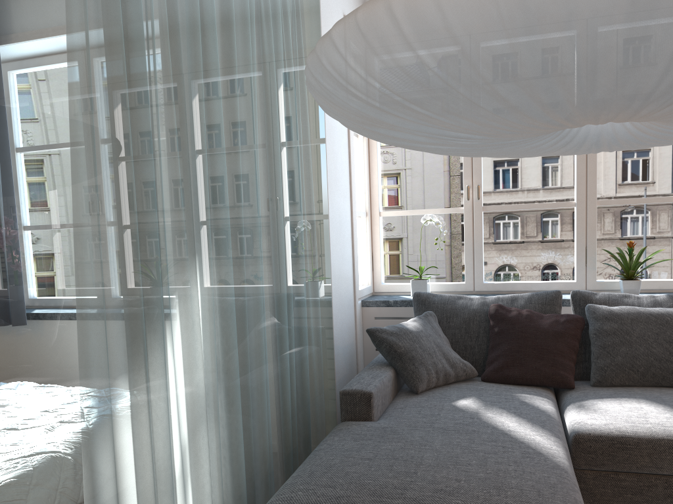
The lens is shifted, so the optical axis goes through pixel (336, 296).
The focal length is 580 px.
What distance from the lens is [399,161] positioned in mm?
61135

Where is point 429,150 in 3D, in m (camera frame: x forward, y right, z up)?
(1.64, 0.26, 0.41)

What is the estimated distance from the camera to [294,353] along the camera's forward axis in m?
2.61

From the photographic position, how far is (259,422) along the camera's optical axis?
7.39 ft

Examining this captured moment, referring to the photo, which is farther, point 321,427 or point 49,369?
point 321,427

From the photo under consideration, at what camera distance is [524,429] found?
2302mm

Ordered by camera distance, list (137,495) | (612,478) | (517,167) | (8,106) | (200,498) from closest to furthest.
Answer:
1. (8,106)
2. (137,495)
3. (200,498)
4. (612,478)
5. (517,167)

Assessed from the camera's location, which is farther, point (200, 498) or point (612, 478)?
point (612, 478)

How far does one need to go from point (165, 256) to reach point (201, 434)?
58cm

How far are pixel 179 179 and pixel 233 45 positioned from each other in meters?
0.65

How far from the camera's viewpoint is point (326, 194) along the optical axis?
10.1ft

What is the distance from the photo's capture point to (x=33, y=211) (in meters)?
1.20

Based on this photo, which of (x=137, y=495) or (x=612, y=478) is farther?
(x=612, y=478)

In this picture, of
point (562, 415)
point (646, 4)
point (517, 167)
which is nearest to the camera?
point (646, 4)

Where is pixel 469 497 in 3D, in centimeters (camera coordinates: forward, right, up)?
(174, 40, -60)

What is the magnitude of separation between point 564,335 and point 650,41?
2279 mm

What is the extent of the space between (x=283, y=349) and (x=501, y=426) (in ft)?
3.12

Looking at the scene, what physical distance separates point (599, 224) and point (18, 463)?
57.7m

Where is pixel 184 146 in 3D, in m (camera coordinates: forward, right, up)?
(1.75, -0.46, 0.45)

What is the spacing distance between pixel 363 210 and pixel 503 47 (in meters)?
18.1

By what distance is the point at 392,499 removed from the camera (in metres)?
1.75

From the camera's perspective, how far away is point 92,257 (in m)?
1.37

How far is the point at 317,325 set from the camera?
2.92 meters
